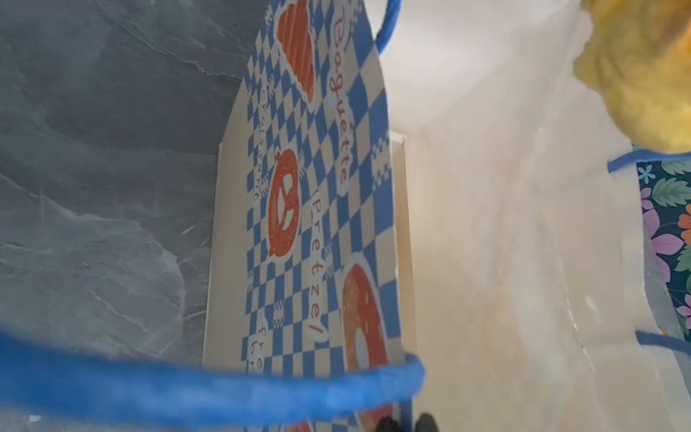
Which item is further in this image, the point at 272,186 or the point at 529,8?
the point at 529,8

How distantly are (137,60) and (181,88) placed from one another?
1.54 inches

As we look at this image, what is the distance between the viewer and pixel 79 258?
0.319m

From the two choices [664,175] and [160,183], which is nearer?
[160,183]

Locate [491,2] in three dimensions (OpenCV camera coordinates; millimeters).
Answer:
(83, -113, 212)

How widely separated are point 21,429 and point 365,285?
294 mm

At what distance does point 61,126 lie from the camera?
340mm

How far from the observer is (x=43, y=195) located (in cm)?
32.2

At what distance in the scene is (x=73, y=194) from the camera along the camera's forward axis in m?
0.329

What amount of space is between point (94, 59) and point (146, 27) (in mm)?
52

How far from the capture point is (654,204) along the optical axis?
65.5 cm

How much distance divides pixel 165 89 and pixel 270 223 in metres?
0.258

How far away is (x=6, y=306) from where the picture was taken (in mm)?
297

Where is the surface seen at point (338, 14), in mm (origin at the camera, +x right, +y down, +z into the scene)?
(-1, -55, 116)

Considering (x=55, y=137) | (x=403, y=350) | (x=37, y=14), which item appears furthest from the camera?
(x=37, y=14)

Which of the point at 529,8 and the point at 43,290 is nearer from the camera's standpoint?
the point at 529,8

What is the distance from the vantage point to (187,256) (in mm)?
343

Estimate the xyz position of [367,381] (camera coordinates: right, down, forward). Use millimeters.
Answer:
(5, 32, 83)

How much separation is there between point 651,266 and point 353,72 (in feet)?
2.387

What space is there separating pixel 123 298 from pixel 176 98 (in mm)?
164

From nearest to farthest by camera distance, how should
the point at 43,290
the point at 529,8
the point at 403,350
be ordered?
the point at 403,350 → the point at 529,8 → the point at 43,290

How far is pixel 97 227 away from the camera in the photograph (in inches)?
12.90

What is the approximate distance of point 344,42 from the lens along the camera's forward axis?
0.112 meters
